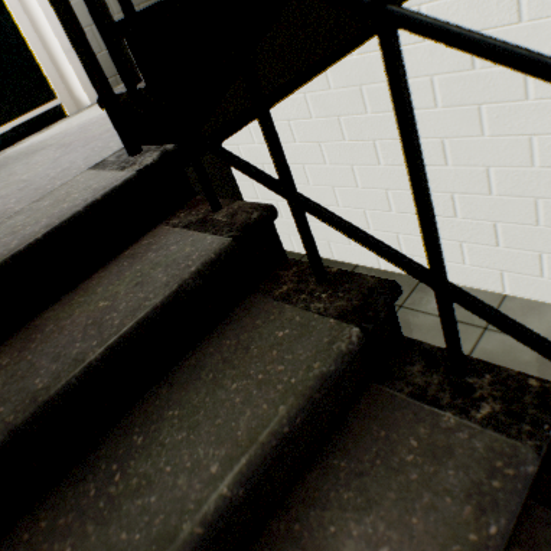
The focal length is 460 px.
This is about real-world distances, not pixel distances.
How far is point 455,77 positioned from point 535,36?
0.36 m

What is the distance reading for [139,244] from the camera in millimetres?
1234

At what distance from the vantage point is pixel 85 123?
221 centimetres

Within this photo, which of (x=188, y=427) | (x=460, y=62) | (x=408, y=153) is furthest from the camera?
(x=460, y=62)

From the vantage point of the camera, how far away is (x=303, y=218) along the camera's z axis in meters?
1.04

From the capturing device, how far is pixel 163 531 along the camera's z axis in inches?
30.1

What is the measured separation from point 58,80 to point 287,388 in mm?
2770

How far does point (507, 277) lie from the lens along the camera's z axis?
2.79 m

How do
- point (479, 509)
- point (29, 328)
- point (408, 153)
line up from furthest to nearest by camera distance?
point (29, 328) > point (479, 509) > point (408, 153)

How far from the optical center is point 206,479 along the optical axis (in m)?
0.81

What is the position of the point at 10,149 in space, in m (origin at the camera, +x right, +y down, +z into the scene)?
(-1.51, -0.72, 2.41)

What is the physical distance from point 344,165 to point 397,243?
628 millimetres

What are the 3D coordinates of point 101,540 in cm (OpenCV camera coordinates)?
(-29, 43, 78)

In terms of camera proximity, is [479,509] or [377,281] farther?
[377,281]

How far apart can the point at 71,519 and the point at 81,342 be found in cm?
31

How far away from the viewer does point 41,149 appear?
6.68 ft

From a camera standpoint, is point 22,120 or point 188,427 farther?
point 22,120

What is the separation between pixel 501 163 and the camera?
2355mm

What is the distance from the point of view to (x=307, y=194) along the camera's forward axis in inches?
133

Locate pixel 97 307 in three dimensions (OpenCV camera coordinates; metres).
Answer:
(-0.41, 0.07, 1.03)

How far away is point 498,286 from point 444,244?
1.22 ft

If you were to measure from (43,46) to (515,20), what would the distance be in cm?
258

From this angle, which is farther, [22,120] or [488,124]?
[22,120]
